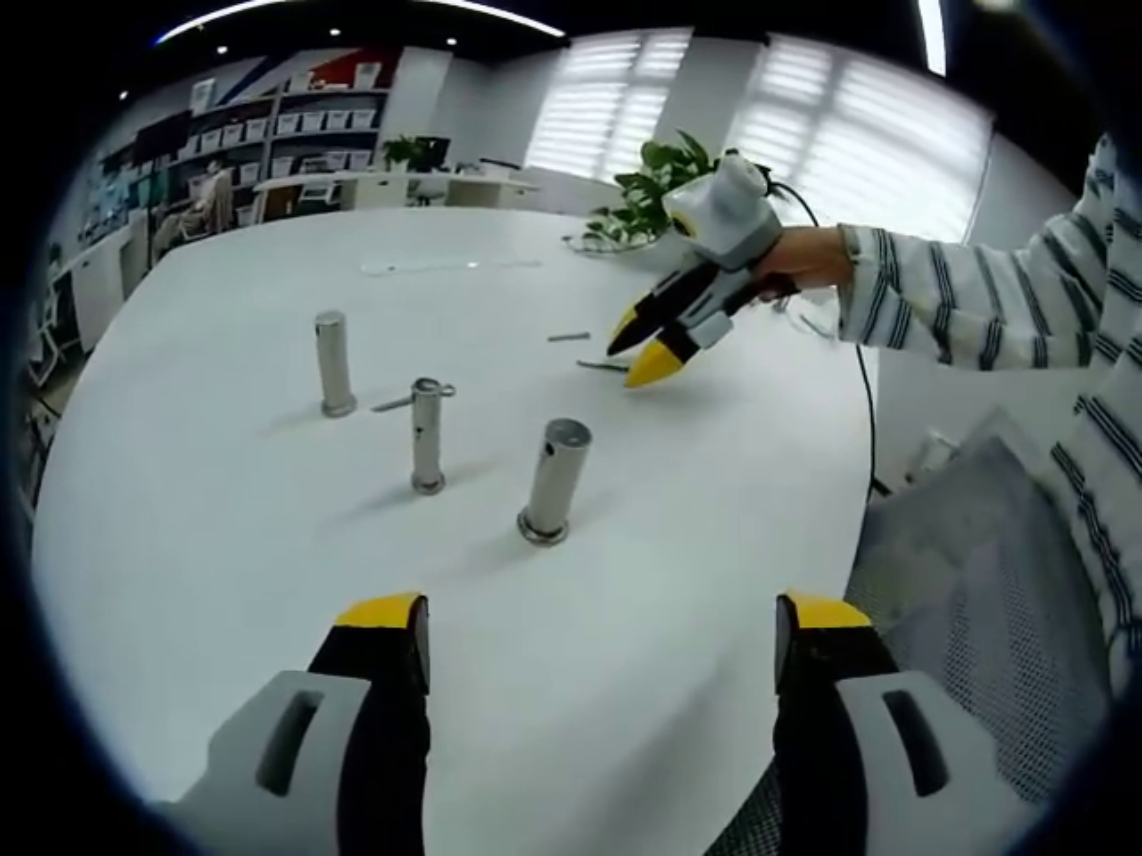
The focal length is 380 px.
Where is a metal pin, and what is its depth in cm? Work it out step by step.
Location: (545, 525)
Edges: (534, 476), (575, 487)
Span in pixels = √((575 - 534)² + (487 - 476)²) = 42 px
Physical span ≈ 1.9 cm
Distance = focal length × physical span / span in pixels = 380 × 1.9 / 42 = 17.2 cm
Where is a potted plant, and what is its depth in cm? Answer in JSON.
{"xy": [636, 223], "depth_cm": 73.0}
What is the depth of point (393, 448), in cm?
20.0
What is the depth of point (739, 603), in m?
0.186
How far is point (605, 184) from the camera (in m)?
2.760
